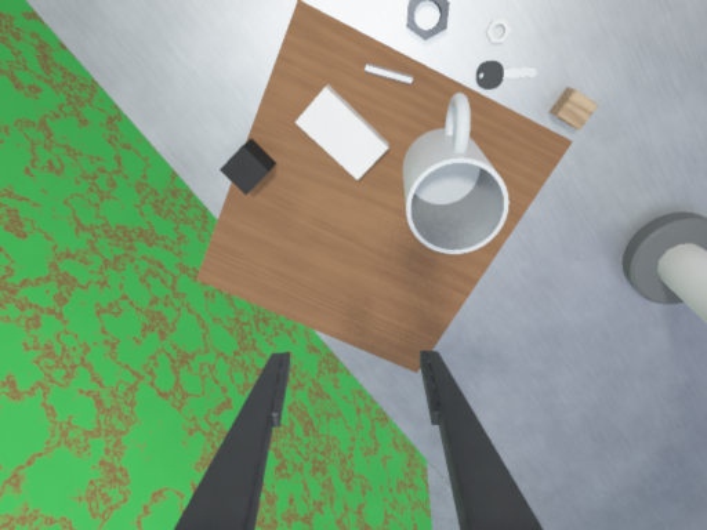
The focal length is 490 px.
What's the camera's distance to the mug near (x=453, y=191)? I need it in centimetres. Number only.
45.9
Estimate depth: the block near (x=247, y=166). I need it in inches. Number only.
17.0
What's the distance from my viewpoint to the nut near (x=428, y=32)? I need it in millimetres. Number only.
390
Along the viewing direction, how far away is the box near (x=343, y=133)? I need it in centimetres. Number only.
42.4
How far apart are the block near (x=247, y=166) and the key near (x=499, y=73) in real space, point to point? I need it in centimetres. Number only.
22.9
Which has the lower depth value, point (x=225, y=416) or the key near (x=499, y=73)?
key near (x=499, y=73)
